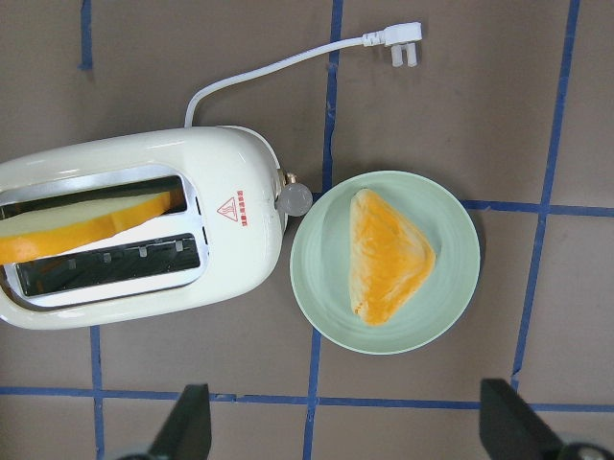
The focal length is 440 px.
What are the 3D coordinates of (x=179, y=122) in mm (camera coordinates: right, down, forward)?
(-134, -106, 448)

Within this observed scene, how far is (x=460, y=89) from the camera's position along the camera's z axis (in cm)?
45.3

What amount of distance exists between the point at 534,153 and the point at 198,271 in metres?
0.368

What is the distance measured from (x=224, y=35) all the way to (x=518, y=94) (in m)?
0.303

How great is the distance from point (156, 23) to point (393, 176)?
27.7 cm

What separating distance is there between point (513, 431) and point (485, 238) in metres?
0.391

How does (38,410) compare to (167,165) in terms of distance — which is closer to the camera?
(167,165)

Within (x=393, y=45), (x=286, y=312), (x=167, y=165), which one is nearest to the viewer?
(x=167, y=165)

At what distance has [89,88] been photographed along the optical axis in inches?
17.24

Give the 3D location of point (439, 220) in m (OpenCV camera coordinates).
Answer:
(0.136, -0.007, 0.473)

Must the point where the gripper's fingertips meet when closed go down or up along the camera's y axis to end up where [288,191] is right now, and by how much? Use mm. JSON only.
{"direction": "up", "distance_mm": 86}

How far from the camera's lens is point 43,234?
227 millimetres

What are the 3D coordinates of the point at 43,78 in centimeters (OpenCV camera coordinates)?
(-26.5, -14.7, 43.4)

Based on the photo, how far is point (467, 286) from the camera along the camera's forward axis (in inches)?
18.78

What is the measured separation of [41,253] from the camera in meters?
0.226

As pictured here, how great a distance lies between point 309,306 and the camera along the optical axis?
1.556 ft

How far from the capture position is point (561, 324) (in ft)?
1.675

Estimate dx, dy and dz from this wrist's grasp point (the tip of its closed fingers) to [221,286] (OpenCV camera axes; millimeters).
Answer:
(-77, -17, 161)

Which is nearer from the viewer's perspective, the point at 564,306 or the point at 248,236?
the point at 248,236

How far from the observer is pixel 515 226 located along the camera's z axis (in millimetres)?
484

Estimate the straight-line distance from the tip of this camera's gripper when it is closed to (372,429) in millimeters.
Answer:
415

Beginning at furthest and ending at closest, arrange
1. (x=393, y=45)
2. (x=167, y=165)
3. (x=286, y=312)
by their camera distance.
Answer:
(x=286, y=312)
(x=393, y=45)
(x=167, y=165)

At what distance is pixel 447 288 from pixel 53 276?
0.378 meters

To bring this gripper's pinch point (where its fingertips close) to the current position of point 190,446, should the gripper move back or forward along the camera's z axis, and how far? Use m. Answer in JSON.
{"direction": "back", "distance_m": 0.038}

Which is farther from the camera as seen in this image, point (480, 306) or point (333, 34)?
point (480, 306)

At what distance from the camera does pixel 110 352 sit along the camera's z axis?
49.5cm

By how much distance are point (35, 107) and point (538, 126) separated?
51.3 cm
